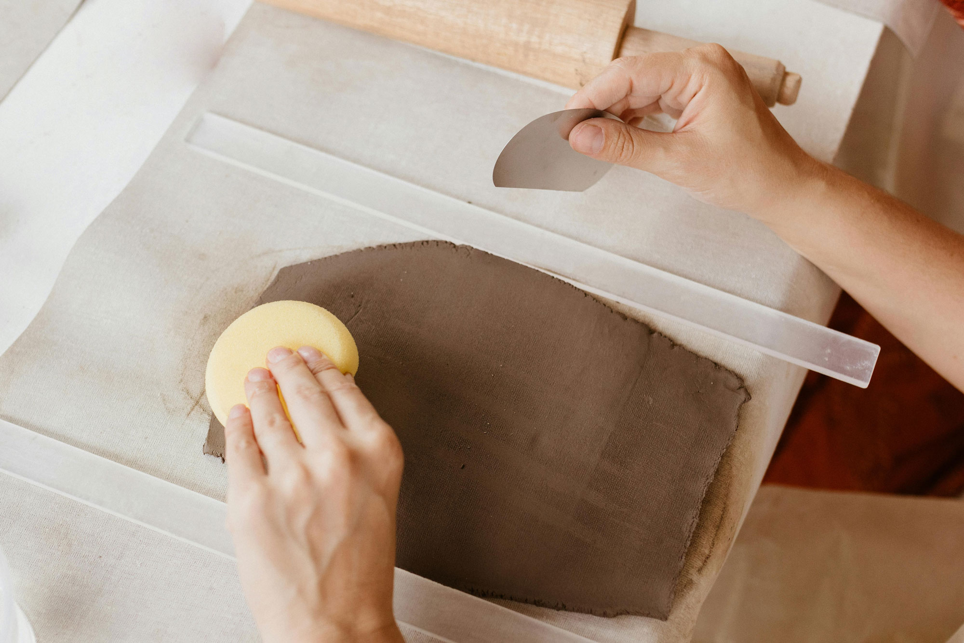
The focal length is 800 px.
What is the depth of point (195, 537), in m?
0.449
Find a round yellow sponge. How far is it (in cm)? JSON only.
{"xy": [270, 335], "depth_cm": 42.6}
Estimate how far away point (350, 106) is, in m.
0.548
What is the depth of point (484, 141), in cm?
53.9
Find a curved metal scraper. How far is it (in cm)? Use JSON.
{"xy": [549, 155], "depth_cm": 45.9}
